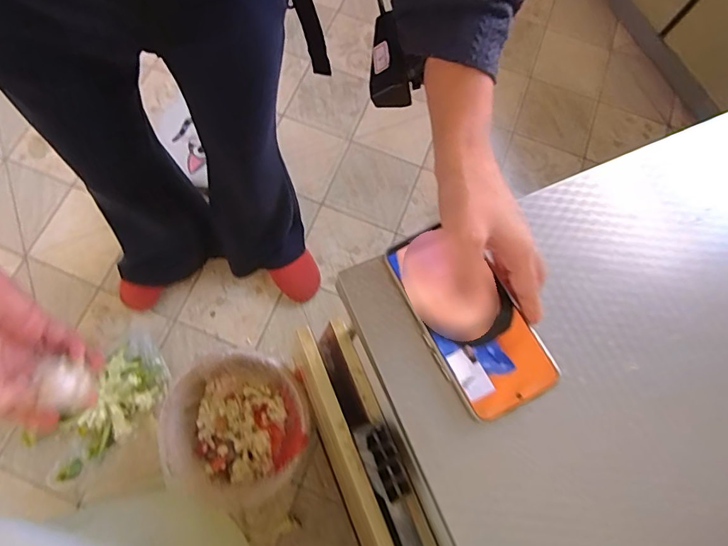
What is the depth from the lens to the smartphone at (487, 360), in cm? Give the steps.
Opposite edges: (409, 237), (525, 403)
Physical size parallel to the image plane ≈ 16.2 cm
Apparent size = √((525 − 409)² + (403 − 237)²) = 203 px
Focal length ≈ 460 px
Depth = focal length × physical size ÷ apparent size = 460 × 16.2 ÷ 203 = 36.7 cm
